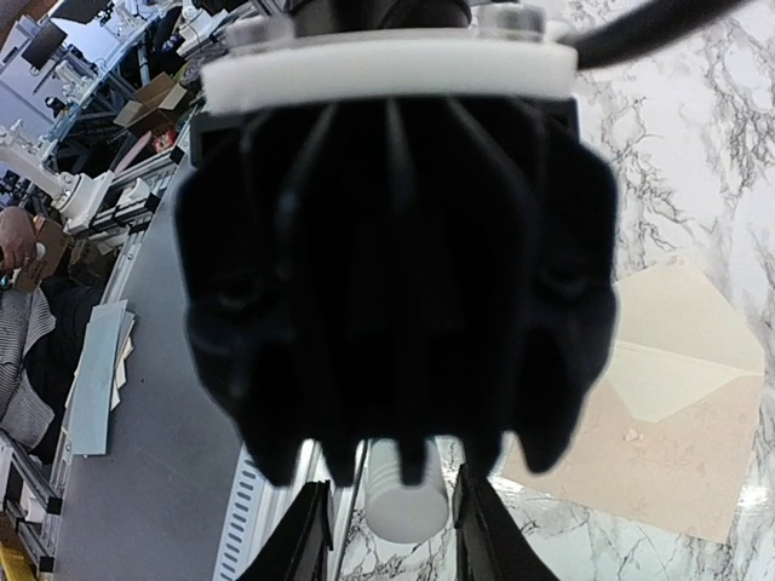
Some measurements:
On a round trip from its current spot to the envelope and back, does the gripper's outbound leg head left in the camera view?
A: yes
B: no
B
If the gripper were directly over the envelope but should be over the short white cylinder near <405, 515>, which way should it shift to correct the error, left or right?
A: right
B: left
B
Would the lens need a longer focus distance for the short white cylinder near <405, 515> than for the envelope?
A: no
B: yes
A
